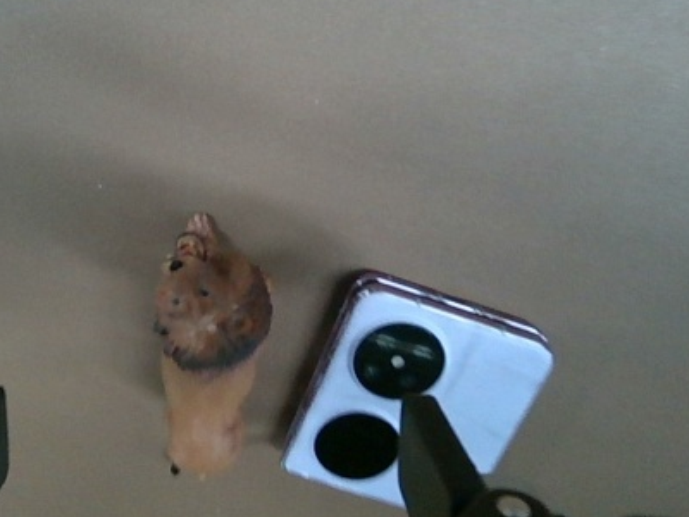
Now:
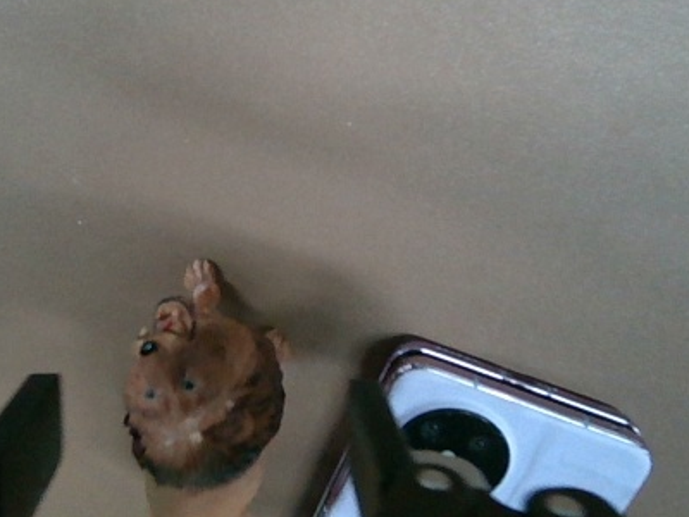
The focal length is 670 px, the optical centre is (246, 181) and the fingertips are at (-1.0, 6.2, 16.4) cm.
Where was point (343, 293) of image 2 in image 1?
[314, 237]
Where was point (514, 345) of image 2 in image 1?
[447, 273]
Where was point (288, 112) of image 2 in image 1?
[267, 93]
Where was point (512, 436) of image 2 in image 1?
[447, 342]
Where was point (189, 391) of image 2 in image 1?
[206, 297]
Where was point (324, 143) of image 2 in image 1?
[296, 117]
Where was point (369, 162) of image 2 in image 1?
[332, 132]
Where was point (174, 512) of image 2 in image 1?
[189, 401]
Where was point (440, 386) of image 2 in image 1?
[391, 306]
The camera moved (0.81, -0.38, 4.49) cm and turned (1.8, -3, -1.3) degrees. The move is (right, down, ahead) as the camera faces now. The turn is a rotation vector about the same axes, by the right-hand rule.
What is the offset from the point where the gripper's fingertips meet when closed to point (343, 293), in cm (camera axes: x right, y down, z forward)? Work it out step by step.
Same point in image 1: (314, 237)
Lens distortion: small
Without the rotation = (314, 237) rotated by (-1.8, 3, 1.3) degrees = (348, 261)
Shift in y = 261 - 293 = -32 px
Pixels from centre = 261 - 181 = 80 px
Depth = (focal length * move down - pixels from centre * move ahead) / shift = (670 * (-0.38) - 80 * 4.49) / (-32) = (-254.6 - 359.2) / (-32) = -613.8 / (-32) = 19.2 cm
Right of the camera = (x - centre x) * depth / focal length = (343 - 246) * 19.2 / 670 = 2.8 cm
Down from the camera = (y - centre y) * depth / focal length = (293 - 181) * 19.2 / 670 = 3.2 cm
From the fingertips = (right, down, depth) - fingertips = (2.8, 3.2, 19.2) - (-1.0, 6.2, 16.4) = (3.8, -3.0, 2.8) cm
Between the fingers? no
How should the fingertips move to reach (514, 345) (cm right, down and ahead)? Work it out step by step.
Same point in image 1: (447, 273)
Lens distortion: small
Without the rotation = (447, 273) rotated by (-1.8, 3, 1.3) degrees = (485, 301)
Shift in y = 301 - 345 = -44 px
Pixels from centre = 301 - 181 = 120 px
Depth = (focal length * move down - pixels from centre * move ahead) / shift = (670 * (-0.38) - 120 * 4.49) / (-44) = (-254.6 - 538.8) / (-44) = -793.4 / (-44) = 18.0 cm
Right of the camera = (x - centre x) * depth / focal length = (514 - 246) * 18.0 / 670 = 7.2 cm
Down from the camera = (y - centre y) * depth / focal length = (345 - 181) * 18.0 / 670 = 4.4 cm
From the fingertips = (right, down, depth) - fingertips = (7.2, 4.4, 18.0) - (-1.0, 6.2, 16.4) = (8.2, -1.8, 1.6) cm
Between the fingers? no
